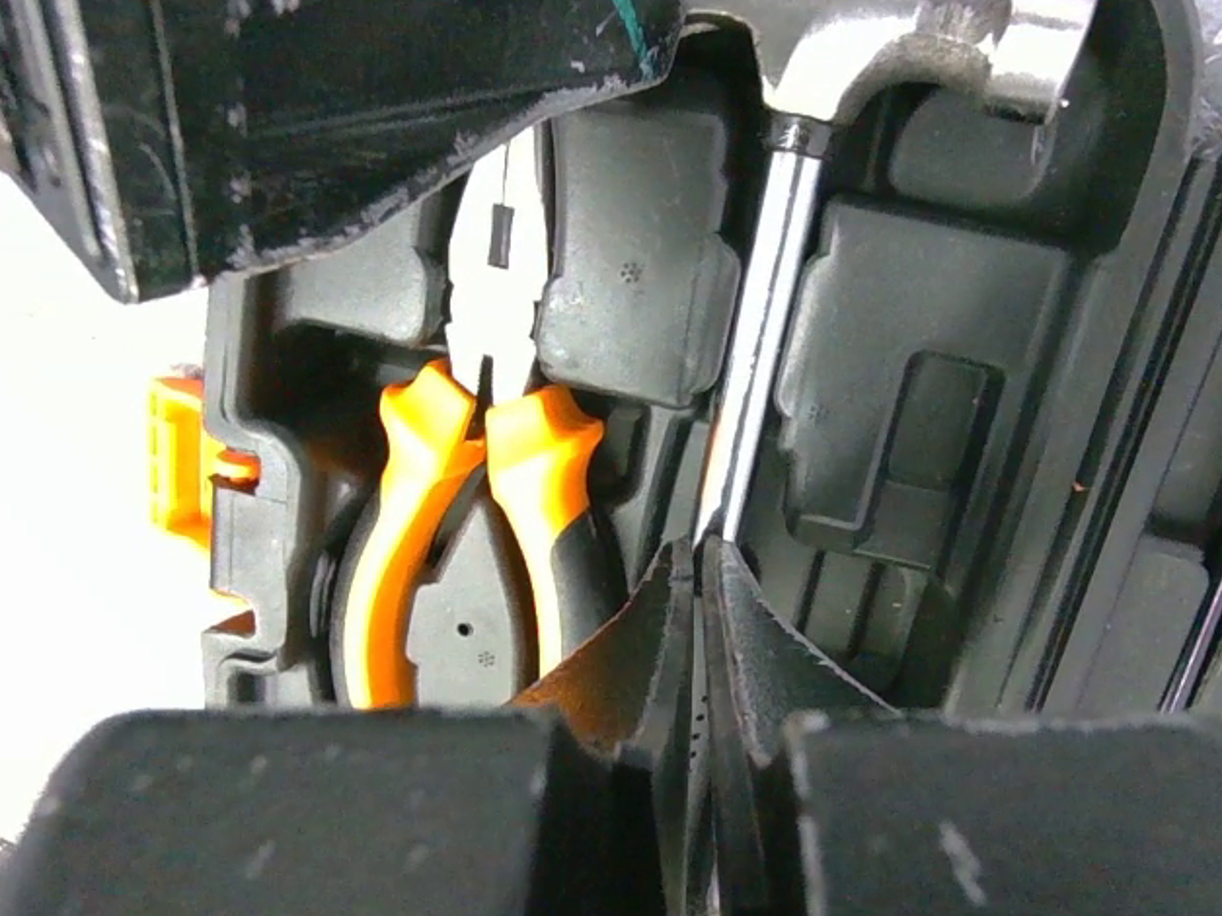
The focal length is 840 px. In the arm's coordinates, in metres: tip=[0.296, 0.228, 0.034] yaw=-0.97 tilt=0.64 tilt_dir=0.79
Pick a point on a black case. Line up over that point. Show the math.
Black case: pixel (1080, 273)
Where the gripper would land: (702, 553)
Gap right in the picture: about 0.058 m
Gap up in the picture: about 0.050 m
Picture right, in the arm's axes = (cos(yaw), sin(yaw)) = (cos(-0.97), sin(-0.97)) = (0.565, -0.825)
Picture up, in the arm's axes = (-sin(yaw), cos(yaw)) = (0.825, 0.565)
Move = gap right * picture right + gap up * picture up = 0.058 * (0.565, -0.825) + 0.050 * (0.825, 0.565) = (0.074, -0.020) m
Goal = tip + move = (0.296, 0.228) + (0.074, -0.020) = (0.370, 0.208) m
Distance to move = sqrt(0.074^2 + (-0.020)^2) = 0.077 m
Lined up before the move (within 0.02 m)? 0.077 >= 0.02, so no
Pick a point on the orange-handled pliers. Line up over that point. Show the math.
Orange-handled pliers: pixel (542, 437)
Where the gripper would land: (702, 553)
Gap right in the picture: about -0.028 m
Gap up in the picture: about 0.021 m
Picture right, in the arm's axes = (cos(yaw), sin(yaw)) = (cos(-0.97), sin(-0.97)) = (0.565, -0.825)
Picture up, in the arm's axes = (-sin(yaw), cos(yaw)) = (0.825, 0.565)
Move = gap right * picture right + gap up * picture up = -0.028 * (0.565, -0.825) + 0.021 * (0.825, 0.565) = (0.002, 0.035) m
Goal = tip + move = (0.296, 0.228) + (0.002, 0.035) = (0.298, 0.263) m
Distance to move = sqrt(0.002^2 + 0.035^2) = 0.035 m
Lined up before the move (within 0.02 m)? 0.035 >= 0.02, so no
